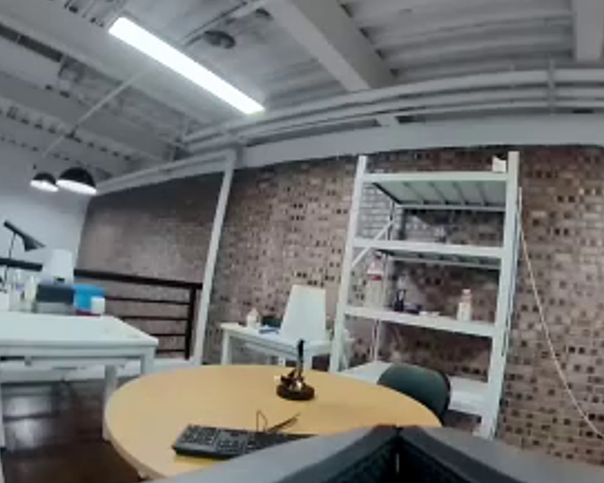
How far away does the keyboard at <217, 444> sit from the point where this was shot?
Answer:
Looks like 66.9cm.
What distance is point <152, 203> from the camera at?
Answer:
529.0cm or so.
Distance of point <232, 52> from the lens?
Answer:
Its depth is about 283.0cm.
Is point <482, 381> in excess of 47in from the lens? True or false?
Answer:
True.
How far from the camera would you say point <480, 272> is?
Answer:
Point <480, 272> sits about 209.5cm away.
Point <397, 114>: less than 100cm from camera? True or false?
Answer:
False.
